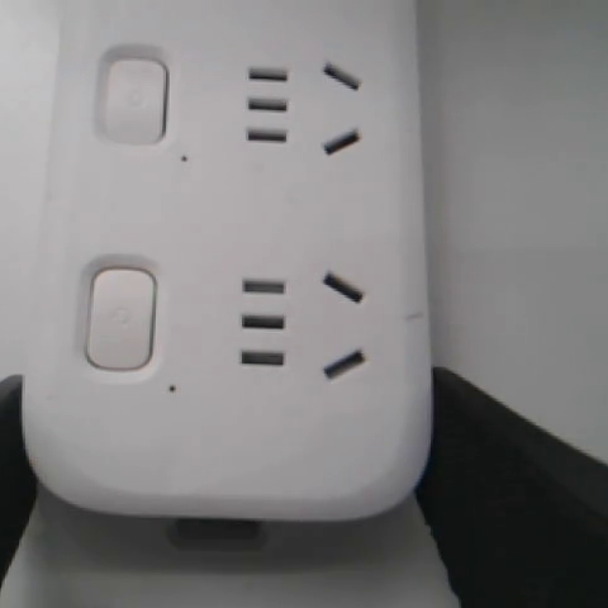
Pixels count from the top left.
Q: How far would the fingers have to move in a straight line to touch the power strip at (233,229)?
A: 42 mm
